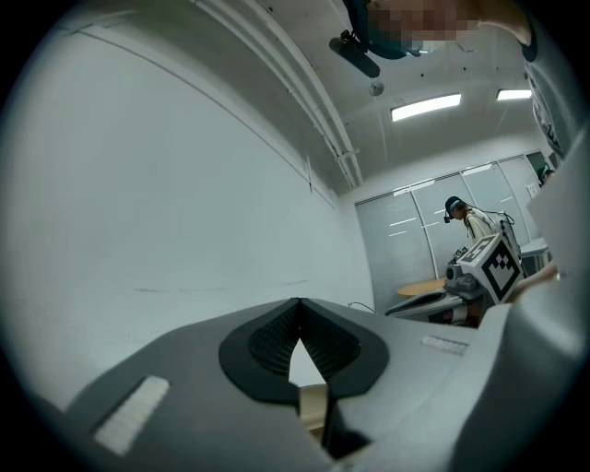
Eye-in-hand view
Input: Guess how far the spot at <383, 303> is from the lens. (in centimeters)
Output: 194.3
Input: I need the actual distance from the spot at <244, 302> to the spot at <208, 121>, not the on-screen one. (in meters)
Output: 0.939
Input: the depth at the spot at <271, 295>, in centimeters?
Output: 69.7
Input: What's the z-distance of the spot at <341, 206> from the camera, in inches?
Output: 100.8
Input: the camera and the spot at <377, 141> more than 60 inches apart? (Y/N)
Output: Y
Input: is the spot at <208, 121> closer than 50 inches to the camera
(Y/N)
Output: Y
